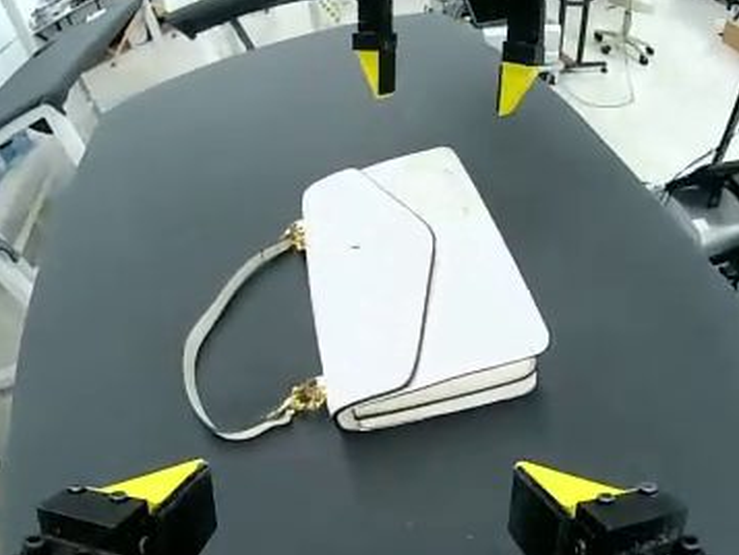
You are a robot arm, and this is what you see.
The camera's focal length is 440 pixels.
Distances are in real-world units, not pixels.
Straight-line distance, point 50,398 to point 659,177: 1947 mm.
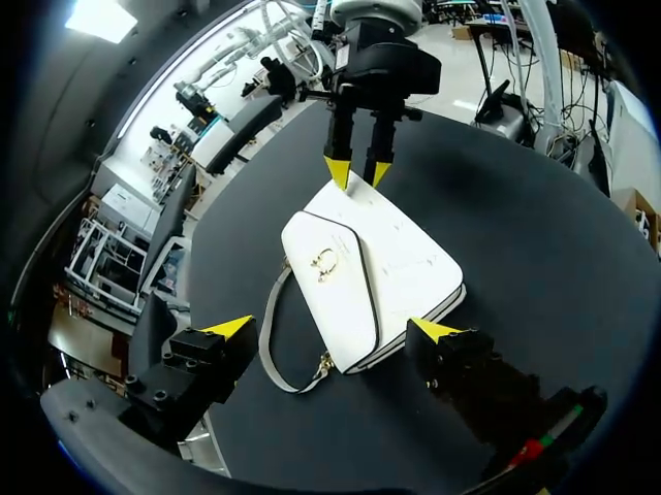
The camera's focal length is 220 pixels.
Straight-line distance, point 253,333 to point 229,340: 24 mm.
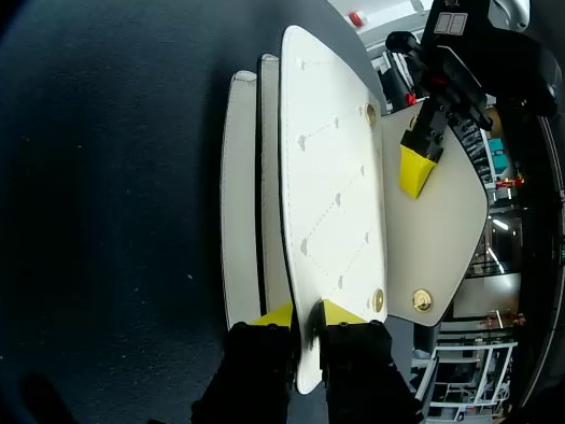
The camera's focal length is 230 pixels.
Straight-line distance, point 356,166 to point 372,142: 47 mm.
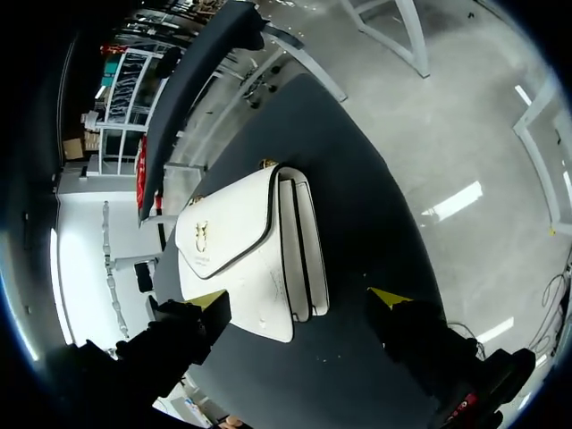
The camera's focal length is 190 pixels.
Straight-line distance, point 171,198 to point 248,206: 3355 mm.
